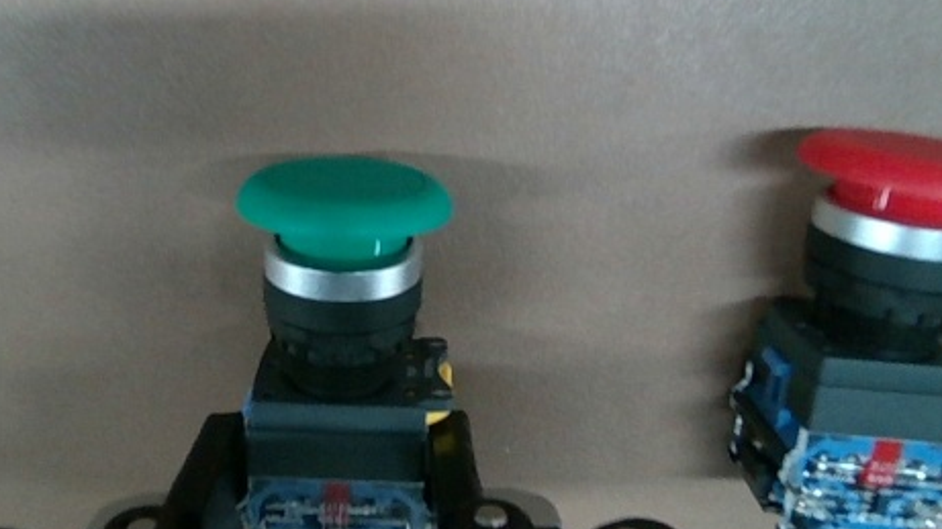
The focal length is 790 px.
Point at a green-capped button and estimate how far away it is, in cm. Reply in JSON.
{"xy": [348, 213], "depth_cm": 13.6}
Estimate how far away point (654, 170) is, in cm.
16.3
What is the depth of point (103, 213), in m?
0.17
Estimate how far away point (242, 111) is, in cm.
16.5
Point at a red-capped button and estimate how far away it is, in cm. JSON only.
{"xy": [906, 178], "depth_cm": 13.7}
